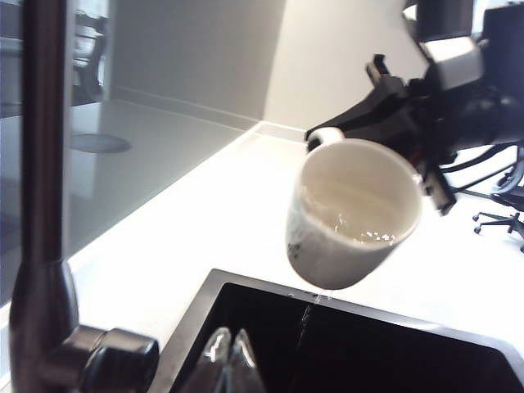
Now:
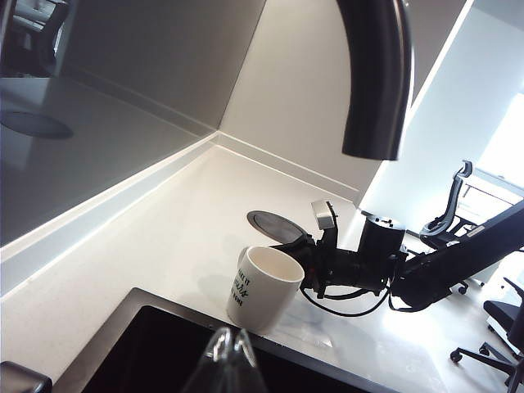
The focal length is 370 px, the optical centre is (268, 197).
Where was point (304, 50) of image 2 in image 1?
[333, 21]
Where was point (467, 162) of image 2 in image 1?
out of view
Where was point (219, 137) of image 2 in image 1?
[263, 127]
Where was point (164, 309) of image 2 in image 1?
[243, 284]
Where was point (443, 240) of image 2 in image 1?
[517, 195]
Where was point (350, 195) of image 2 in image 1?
hidden
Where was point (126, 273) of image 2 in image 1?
[203, 258]
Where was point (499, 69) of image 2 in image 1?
out of view
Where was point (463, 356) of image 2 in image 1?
out of view
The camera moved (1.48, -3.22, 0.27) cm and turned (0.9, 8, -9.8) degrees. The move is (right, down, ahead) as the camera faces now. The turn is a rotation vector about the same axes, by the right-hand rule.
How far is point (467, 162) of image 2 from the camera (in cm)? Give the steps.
Match in image 1: out of view, so can't triangulate
Depth ≈ 288.7 cm
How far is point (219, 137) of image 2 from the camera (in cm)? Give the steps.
Match in image 1: (263, 127)
Lens distortion: small
Corrected for the turn = (263, 127) rotated by (-0.9, -8, 9.8) degrees = (223, 128)
Parallax in y = 128 − 137 = -9 px, too small to triangulate
Depth ≈ 133.3 cm
